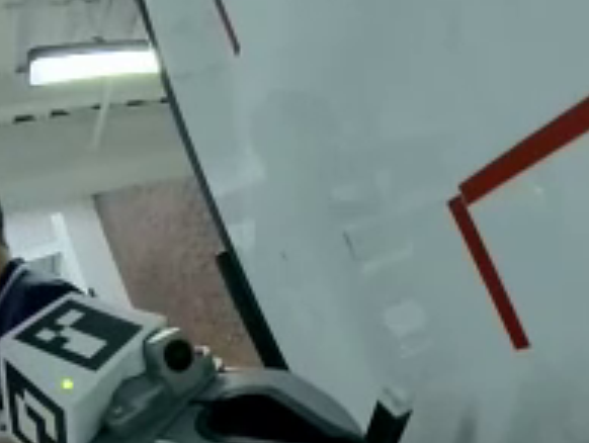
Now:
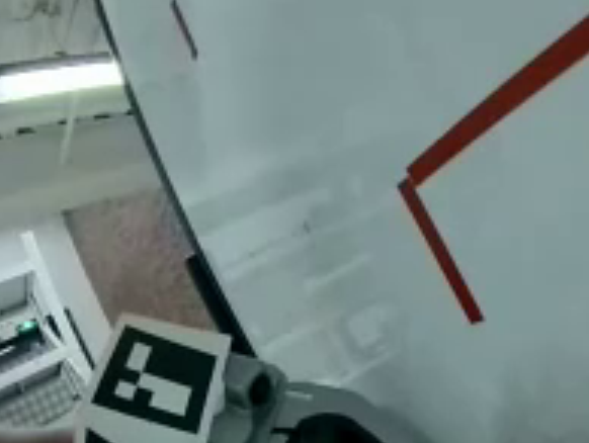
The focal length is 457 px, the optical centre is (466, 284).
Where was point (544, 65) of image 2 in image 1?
out of view
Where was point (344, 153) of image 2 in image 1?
[392, 162]
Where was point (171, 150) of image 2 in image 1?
[205, 142]
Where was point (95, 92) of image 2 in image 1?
[130, 79]
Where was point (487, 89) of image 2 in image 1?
[553, 109]
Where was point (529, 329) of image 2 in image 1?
[578, 357]
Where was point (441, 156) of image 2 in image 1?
[498, 176]
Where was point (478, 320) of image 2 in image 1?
[523, 345]
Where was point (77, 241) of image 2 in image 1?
[105, 224]
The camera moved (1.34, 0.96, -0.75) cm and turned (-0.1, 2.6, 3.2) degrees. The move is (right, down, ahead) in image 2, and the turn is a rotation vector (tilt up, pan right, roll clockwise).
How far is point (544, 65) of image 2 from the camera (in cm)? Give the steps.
Same point in image 1: out of view, so can't triangulate
Estimated depth ≈ 15.4 cm
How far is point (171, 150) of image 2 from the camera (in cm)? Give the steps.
Same point in image 1: (205, 142)
Lens distortion: too large to triangulate
Estimated depth ≈ 42.7 cm
